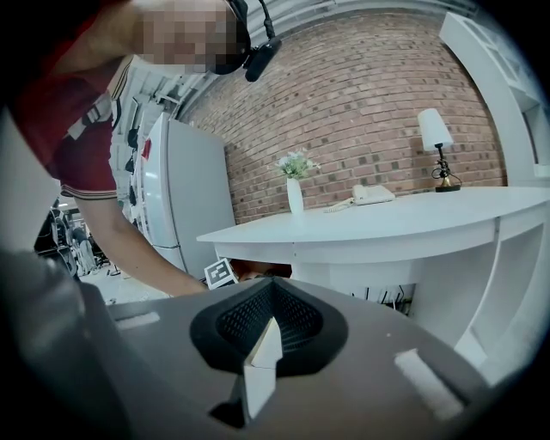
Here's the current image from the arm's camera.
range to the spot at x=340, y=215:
371mm.
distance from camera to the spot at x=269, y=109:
882mm.
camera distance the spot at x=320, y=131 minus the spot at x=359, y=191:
226mm.
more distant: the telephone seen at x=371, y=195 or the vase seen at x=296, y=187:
The vase.
